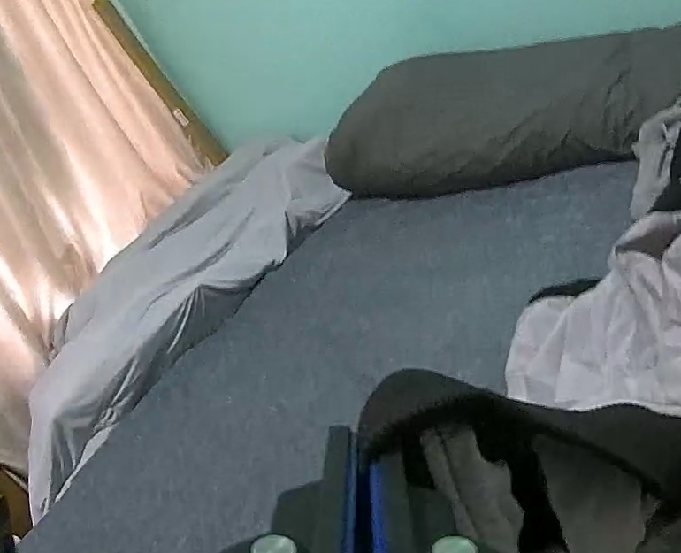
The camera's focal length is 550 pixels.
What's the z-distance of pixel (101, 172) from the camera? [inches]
It's 72.6 inches away.

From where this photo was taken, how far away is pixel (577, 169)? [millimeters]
Approximately 921 millimeters.

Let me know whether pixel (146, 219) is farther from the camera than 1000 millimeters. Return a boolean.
True

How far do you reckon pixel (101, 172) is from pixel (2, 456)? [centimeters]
Around 105.7 centimeters.

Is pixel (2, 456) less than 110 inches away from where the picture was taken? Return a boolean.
True

